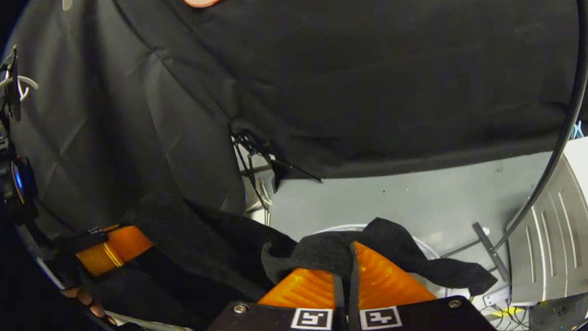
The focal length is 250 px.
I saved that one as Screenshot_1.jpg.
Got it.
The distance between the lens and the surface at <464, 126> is seventy-nine centimetres.
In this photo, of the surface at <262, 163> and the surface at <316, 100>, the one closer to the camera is the surface at <316, 100>.
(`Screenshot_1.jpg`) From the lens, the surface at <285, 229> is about one hundred seventeen centimetres away.
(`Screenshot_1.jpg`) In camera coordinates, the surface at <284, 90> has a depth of eighty-five centimetres.
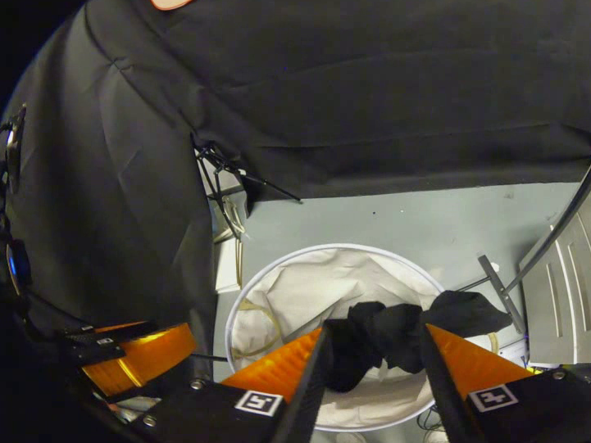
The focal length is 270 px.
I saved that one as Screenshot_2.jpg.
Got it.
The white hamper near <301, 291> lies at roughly fifty centimetres from the camera.
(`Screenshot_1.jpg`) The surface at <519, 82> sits fifty-three centimetres from the camera.
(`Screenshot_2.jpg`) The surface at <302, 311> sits forty-nine centimetres from the camera.
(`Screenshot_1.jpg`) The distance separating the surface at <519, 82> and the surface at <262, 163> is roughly one hundred twenty-seven centimetres.
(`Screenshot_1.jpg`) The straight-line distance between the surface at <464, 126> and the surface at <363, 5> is sixty-nine centimetres.
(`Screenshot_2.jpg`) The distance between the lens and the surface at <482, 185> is eighty-seven centimetres.
